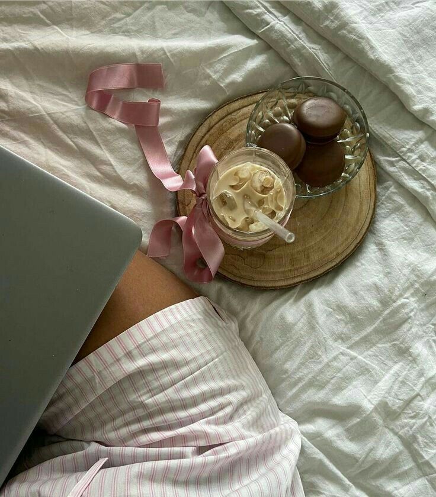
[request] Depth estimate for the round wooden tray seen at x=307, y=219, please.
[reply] The round wooden tray seen at x=307, y=219 sits about 762 millimeters away.
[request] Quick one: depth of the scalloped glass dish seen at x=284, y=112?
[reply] 771 millimeters.
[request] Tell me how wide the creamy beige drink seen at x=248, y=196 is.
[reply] Looks like 71 millimeters.
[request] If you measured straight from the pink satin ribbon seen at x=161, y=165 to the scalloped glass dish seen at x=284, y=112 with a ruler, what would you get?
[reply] ~144 millimeters
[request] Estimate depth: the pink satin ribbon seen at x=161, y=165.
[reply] Somewhere near 765 millimeters.
